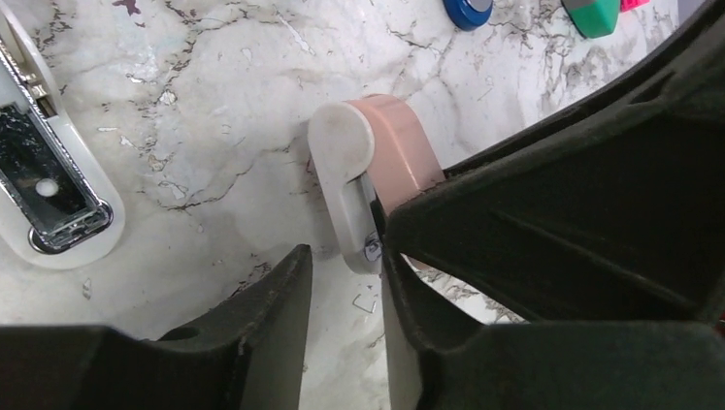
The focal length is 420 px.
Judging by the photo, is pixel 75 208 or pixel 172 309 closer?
pixel 75 208

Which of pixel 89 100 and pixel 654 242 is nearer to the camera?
pixel 654 242

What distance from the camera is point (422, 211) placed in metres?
0.12

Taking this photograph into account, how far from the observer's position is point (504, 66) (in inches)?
10.00

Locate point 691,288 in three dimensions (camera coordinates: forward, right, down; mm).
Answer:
(85, 68, 17)

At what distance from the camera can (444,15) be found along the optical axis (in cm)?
21.7

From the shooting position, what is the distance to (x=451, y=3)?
21.3 centimetres

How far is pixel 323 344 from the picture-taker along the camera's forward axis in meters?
0.18

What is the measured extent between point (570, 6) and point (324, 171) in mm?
257

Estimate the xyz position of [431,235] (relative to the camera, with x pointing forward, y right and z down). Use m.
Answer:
(0.125, 0.020, 0.009)

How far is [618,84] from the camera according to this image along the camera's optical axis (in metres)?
0.11

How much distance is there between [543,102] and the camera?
0.29 metres

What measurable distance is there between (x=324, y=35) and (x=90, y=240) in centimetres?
11.3

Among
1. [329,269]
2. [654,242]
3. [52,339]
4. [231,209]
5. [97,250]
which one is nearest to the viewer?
[52,339]

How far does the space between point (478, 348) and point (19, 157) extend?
11.0 cm

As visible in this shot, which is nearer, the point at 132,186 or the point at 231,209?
the point at 132,186

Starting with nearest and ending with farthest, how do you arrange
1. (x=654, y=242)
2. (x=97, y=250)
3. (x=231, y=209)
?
(x=654, y=242) < (x=97, y=250) < (x=231, y=209)

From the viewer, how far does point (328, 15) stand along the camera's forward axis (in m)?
0.17

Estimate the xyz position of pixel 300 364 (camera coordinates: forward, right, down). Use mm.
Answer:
(111, -16, 42)

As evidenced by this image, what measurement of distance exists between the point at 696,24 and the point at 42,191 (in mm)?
163

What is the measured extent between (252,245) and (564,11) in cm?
28.5

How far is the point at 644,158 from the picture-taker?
0.09m

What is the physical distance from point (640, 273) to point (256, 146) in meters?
0.12
